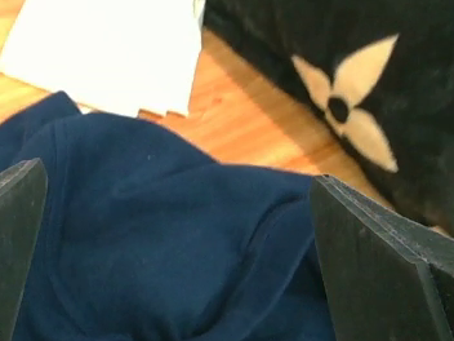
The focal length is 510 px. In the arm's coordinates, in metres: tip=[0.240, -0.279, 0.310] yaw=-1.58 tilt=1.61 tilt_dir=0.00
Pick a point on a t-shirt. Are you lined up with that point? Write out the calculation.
T-shirt: at (146, 282)
Where the gripper would land if it went straight down: (121, 299)
Offset right in the picture ≈ 0.010 m
Offset up in the picture ≈ 0.008 m
Picture right, in the arm's axes = (cos(yaw), sin(yaw)) = (cos(-1.58), sin(-1.58)) = (-0.009, -1.000)
Picture up, in the arm's axes = (-sin(yaw), cos(yaw)) = (1.000, -0.009)
Move = offset right × picture right + offset up × picture up = 0.010 × (-0.009, -1.000) + 0.008 × (1.000, -0.009) = (0.008, -0.010) m
Target = tip + move = (0.240, -0.279) + (0.008, -0.010) = (0.248, -0.289) m
Distance to move = √(0.008² + (-0.010)²) = 0.013 m
Lined up (within 0.02 m)? 0.013 < 0.02, so yes
